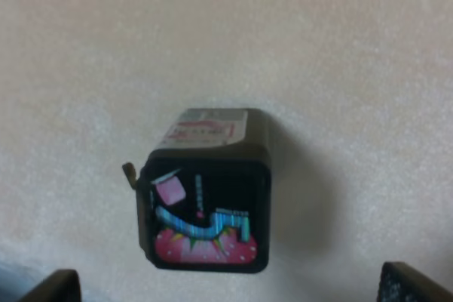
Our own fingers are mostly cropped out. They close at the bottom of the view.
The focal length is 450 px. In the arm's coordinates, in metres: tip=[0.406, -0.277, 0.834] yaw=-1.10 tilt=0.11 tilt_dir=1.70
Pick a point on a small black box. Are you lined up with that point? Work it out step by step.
Small black box: pixel (203, 220)
Going straight down, the gripper lands at: (234, 245)
Error right in the image ≈ -0.010 m
Error up in the image ≈ 0.009 m
Image right, in the arm's axes = (cos(yaw), sin(yaw)) = (cos(-1.10), sin(-1.10)) = (0.454, -0.891)
Image up, in the arm's axes = (-sin(yaw), cos(yaw)) = (0.891, 0.454)
Move = error right × image right + error up × image up = -0.010 × (0.454, -0.891) + 0.009 × (0.891, 0.454) = (0.003, 0.013) m
Target = tip + move = (0.406, -0.277) + (0.003, 0.013) = (0.409, -0.264) m
Length of the move = √(0.003² + 0.013²) = 0.013 m
Lined up (within 0.02 m)? 0.013 < 0.02, so yes
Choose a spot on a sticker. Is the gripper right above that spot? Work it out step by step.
Sticker: pixel (200, 128)
Going straight down, the gripper lands at: (234, 245)
Error right in the image ≈ -0.015 m
Error up in the image ≈ 0.030 m
Image right, in the arm's axes = (cos(yaw), sin(yaw)) = (cos(-1.10), sin(-1.10)) = (0.454, -0.891)
Image up, in the arm's axes = (-sin(yaw), cos(yaw)) = (0.891, 0.454)
Move = error right × image right + error up × image up = -0.015 × (0.454, -0.891) + 0.030 × (0.891, 0.454) = (0.020, 0.027) m
Target = tip + move = (0.406, -0.277) + (0.020, 0.027) = (0.426, -0.250) m
Length of the move = √(0.020² + 0.027²) = 0.034 m
Lined up (within 0.02 m)? 0.034 ≥ 0.02, so no
